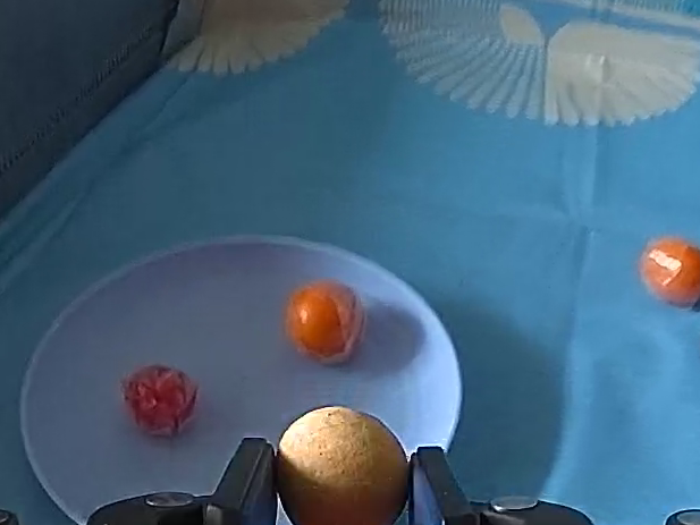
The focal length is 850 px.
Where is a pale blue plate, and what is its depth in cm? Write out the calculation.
Location: (203, 306)
Edge pixels: (21, 409), (439, 319)
Apparent size = √((439 − 21)² + (409 − 319)²) = 428 px
Physical size ≈ 20.0 cm
Depth = focal length × physical size / apparent size = 850 × 20.0 / 428 = 39.7 cm
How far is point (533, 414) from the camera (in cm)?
38.7
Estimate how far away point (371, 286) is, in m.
0.426
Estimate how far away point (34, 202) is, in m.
0.519
